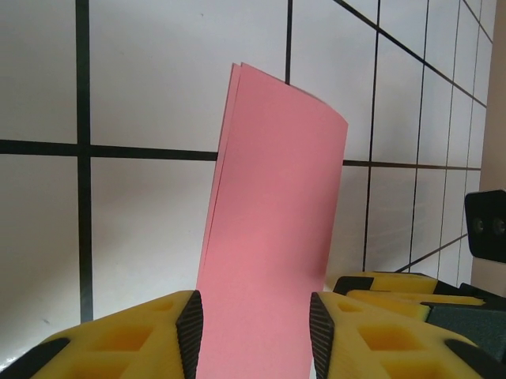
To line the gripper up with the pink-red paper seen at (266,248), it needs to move 0.6 cm right.
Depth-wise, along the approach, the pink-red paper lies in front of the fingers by 6.5 cm.
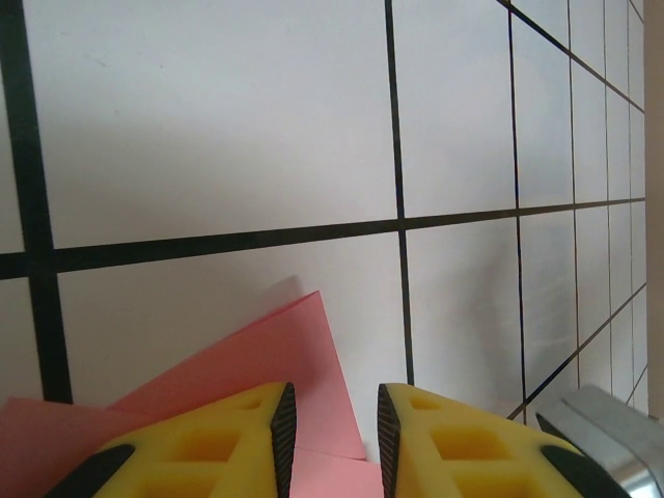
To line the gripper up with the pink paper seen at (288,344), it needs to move 1.2 cm left.
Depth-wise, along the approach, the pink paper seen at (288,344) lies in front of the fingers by 1.2 cm.
